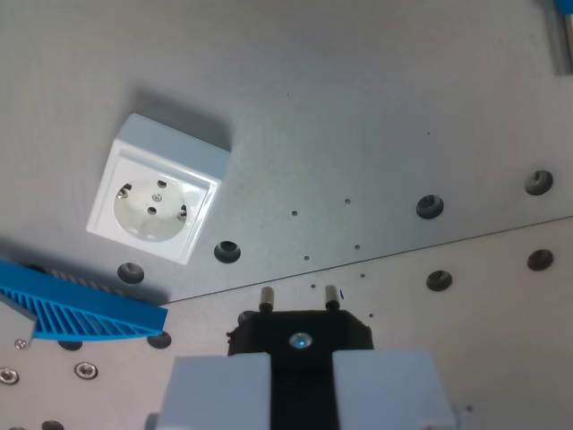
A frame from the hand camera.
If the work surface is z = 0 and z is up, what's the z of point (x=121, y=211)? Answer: 4.4 cm
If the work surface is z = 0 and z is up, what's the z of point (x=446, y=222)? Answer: 0.0 cm
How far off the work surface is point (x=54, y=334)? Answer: 3.3 cm
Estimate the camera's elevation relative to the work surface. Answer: 32.1 cm
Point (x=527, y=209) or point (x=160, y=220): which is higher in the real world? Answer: point (x=160, y=220)
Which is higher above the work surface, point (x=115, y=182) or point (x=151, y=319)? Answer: point (x=115, y=182)
